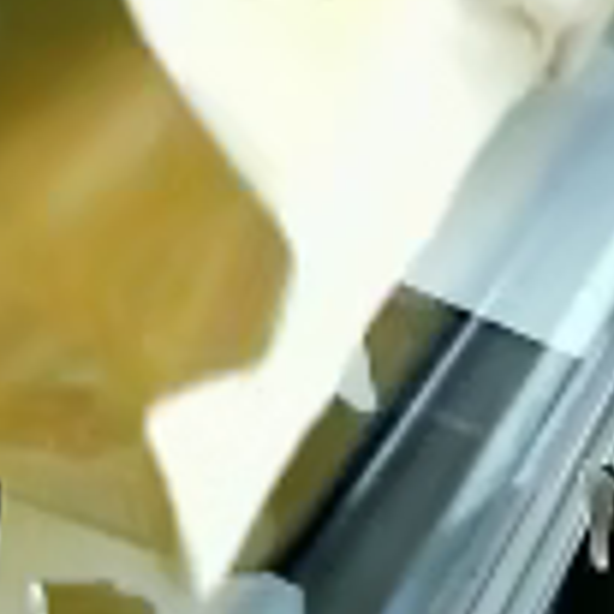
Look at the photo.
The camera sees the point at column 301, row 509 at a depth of 15.8 in.
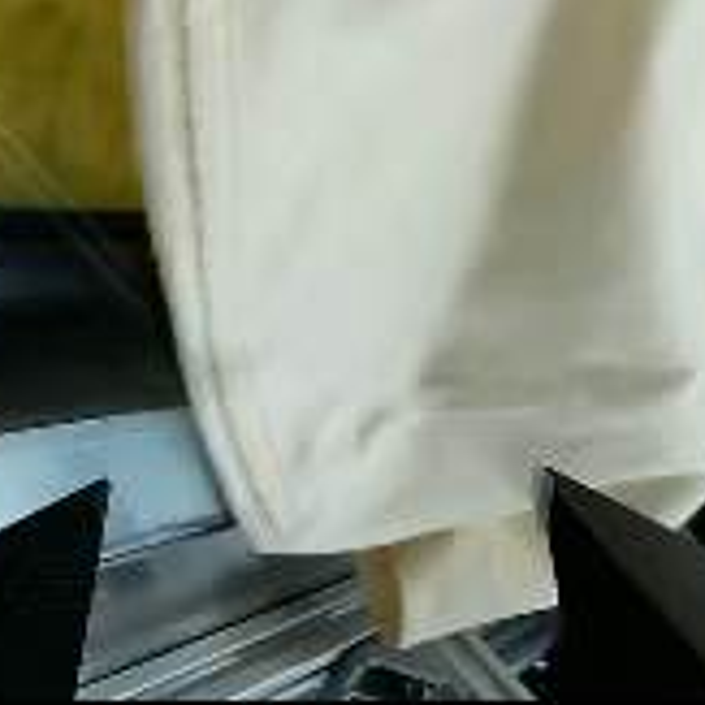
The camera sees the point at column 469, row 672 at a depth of 12.4 in.
